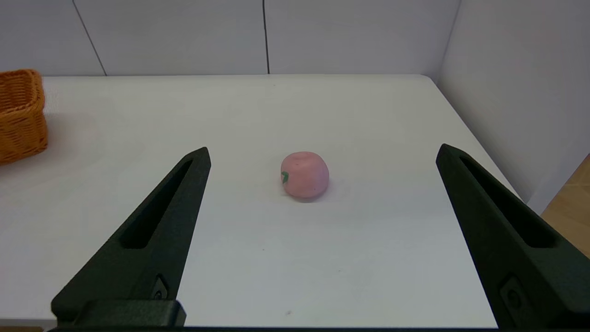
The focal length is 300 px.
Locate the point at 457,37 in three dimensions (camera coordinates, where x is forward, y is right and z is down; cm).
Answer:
(61.0, 33.3, -26.9)

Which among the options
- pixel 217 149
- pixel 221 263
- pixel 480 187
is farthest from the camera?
pixel 217 149

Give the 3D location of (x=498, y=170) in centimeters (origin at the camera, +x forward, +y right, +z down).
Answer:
(44.1, 30.2, 0.5)

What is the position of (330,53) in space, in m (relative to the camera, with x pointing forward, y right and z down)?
(0.675, 0.079, -0.259)

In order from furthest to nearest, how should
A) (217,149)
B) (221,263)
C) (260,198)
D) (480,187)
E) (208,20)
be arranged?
(208,20), (217,149), (260,198), (221,263), (480,187)

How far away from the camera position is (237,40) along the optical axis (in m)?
0.660

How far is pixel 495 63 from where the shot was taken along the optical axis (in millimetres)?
486

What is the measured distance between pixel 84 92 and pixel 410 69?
0.770 meters

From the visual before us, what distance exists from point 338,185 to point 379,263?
0.431 ft

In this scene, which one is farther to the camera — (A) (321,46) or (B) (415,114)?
(A) (321,46)

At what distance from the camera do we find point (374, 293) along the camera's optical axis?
29.7 centimetres

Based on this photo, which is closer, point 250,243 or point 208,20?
point 250,243

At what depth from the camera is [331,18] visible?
62.5 centimetres

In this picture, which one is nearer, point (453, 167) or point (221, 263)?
point (453, 167)

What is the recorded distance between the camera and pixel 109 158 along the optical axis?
48.7 centimetres

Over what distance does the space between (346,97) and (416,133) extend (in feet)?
0.576

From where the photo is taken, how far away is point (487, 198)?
8.9cm

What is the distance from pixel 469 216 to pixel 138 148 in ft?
1.733

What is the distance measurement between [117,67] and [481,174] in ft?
2.680

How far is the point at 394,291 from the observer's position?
298mm

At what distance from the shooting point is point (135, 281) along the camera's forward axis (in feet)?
0.218

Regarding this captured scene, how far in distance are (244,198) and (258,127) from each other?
18.7 centimetres

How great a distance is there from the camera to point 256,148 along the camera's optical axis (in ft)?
1.639
